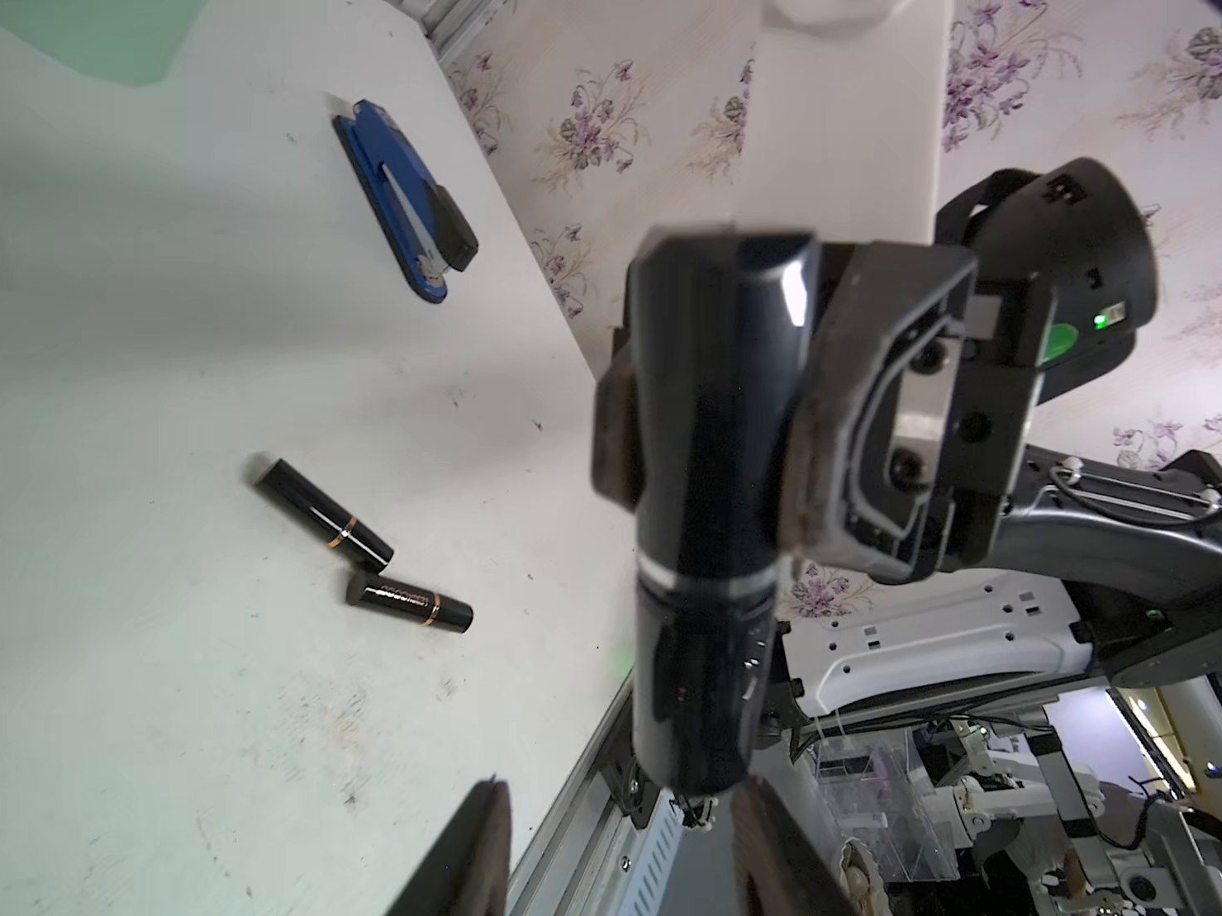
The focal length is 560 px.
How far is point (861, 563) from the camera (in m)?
0.101
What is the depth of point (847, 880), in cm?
73.9
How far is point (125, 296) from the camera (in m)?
0.279
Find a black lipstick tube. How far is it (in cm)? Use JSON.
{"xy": [292, 490], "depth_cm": 29.7}
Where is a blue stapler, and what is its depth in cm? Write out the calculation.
Pixel: (430, 235)
Opposite edges: (375, 213), (437, 184)
Size in pixels = sqrt((437 - 375)^2 + (213 - 184)^2) = 68 px
Actual size: about 5.9 cm
Depth = focal length * actual size / size in pixels = 560 * 5.9 / 68 = 48.6 cm
